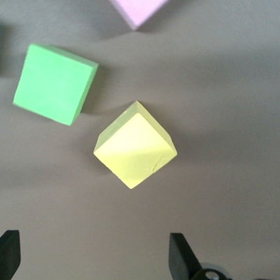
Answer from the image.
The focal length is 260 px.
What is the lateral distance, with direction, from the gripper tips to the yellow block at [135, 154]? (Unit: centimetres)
3.5 right
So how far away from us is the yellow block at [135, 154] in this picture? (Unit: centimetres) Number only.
26.0
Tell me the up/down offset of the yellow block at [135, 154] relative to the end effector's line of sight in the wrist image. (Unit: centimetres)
4.9 up
